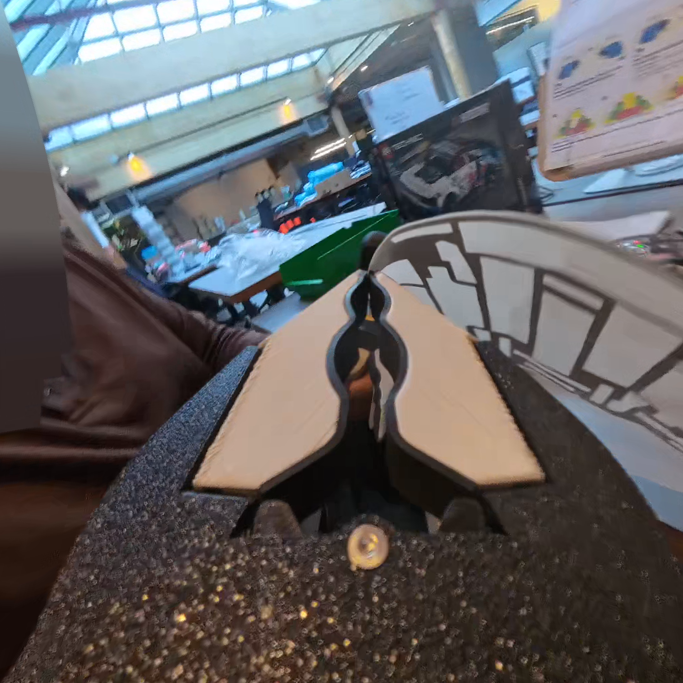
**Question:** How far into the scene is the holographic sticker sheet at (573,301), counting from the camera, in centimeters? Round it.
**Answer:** 12 centimeters

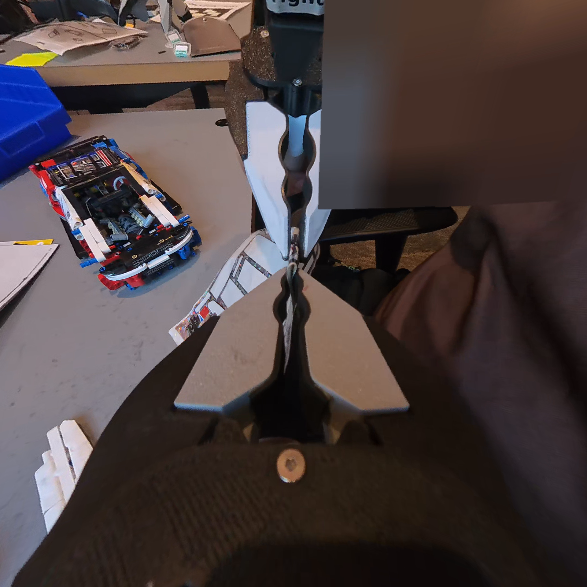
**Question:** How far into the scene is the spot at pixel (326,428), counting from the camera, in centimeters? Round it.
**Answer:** 7 centimeters

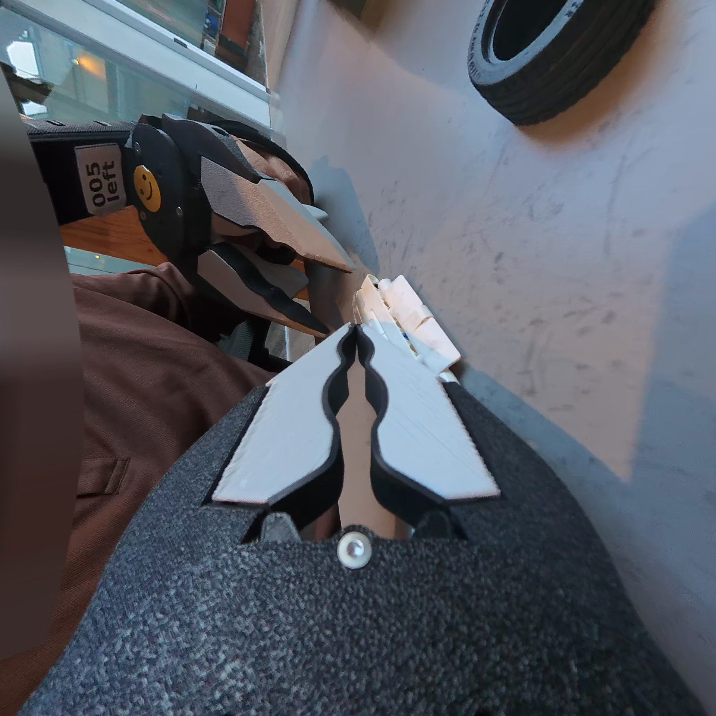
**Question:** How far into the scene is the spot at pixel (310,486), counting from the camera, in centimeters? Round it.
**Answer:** 7 centimeters

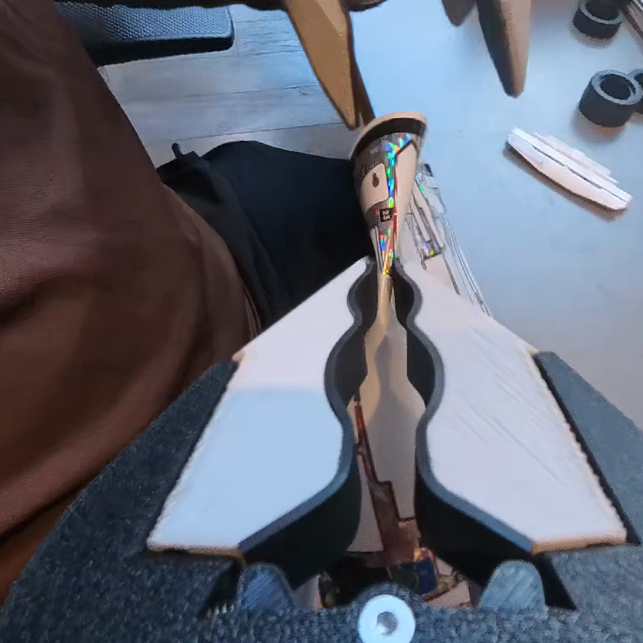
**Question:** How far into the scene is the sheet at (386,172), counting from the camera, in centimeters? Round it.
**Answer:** 14 centimeters

